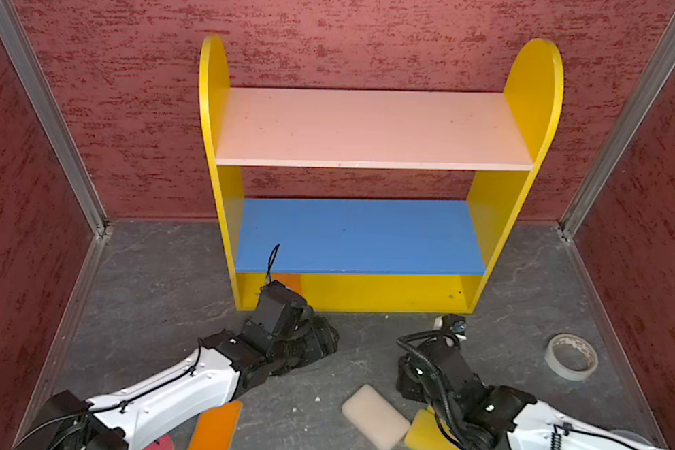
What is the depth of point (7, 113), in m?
0.91
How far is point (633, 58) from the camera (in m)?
0.95
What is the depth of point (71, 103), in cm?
102.6
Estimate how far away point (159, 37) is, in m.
0.91
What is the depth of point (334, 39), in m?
0.91
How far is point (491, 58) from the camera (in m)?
0.94
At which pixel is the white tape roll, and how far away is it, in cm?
(568, 357), 100.1 cm
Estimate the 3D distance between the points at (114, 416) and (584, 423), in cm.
49.5
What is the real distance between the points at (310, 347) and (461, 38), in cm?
62.9
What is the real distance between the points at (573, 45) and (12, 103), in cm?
106.1
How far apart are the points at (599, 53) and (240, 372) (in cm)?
89.6
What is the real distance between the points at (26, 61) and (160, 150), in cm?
29.5
